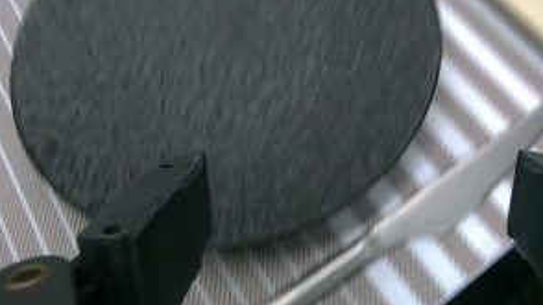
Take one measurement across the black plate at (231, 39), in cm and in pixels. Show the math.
Real size ≈ 20.4 cm
Edges: (12, 84), (434, 84)
Apparent size = 434 - 12 = 422 px
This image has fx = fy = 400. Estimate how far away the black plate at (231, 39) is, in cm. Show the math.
Distance from the camera = focal length * real size / apparent size = 400 * 20.4 / 422 = 19.3 cm
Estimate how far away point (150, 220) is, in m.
0.070
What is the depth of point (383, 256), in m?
0.180
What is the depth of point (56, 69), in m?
0.201
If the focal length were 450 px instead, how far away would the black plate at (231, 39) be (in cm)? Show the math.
Distance from the camera = focal length * real size / apparent size = 450 * 20.4 / 422 = 21.8 cm
